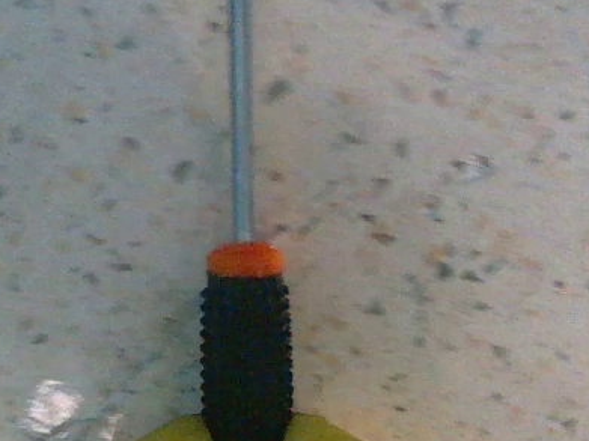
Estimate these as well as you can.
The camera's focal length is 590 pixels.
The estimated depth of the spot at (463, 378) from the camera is 93 mm.
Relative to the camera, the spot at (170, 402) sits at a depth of 92 mm.
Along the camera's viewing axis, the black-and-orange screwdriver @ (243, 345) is 82 mm out.
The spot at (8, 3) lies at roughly 85 mm from the camera.
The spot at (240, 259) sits 84 mm from the camera.
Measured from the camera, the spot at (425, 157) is 89 mm away.
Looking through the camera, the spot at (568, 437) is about 95 mm away.
